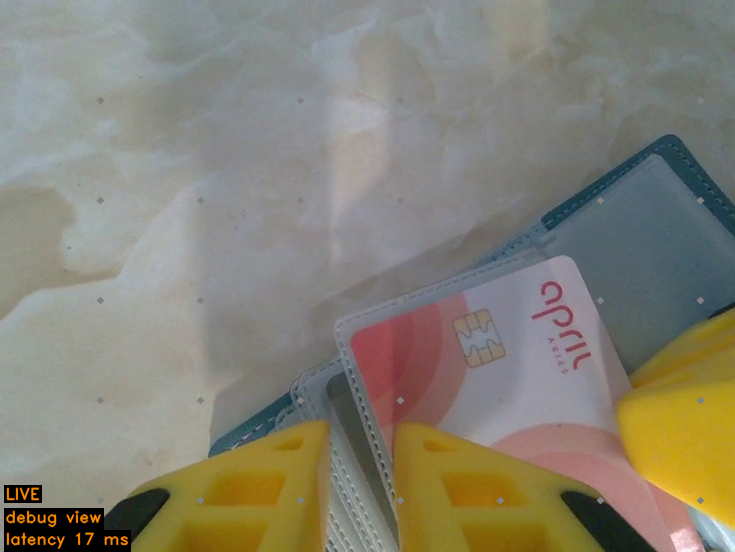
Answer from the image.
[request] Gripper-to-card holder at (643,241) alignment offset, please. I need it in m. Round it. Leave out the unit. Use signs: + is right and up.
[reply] [0.08, 0.03]
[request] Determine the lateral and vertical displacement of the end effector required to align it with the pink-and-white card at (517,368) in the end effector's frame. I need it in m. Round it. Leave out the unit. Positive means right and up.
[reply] [0.03, 0.01]
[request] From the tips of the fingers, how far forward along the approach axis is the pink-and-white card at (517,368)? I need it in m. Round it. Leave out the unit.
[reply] 0.01
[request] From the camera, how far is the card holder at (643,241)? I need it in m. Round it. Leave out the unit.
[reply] 0.12
